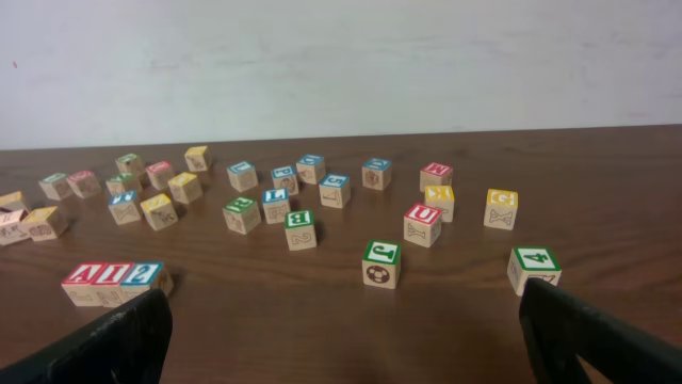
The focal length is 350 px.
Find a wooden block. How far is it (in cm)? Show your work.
Position in the image: (422, 220)
Edges: (404, 220), (440, 230)
Apparent span = sqrt((440 - 404)**2 + (230 - 220)**2) = 37 px
Real span ~ 3.9 cm
Distance = focal length * real span / apparent span = 350 * 3.9 / 37 = 36.9 cm
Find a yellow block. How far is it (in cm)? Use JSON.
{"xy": [501, 197], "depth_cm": 36.9}
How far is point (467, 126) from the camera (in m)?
0.592
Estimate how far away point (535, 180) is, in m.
0.446
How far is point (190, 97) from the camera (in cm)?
62.6
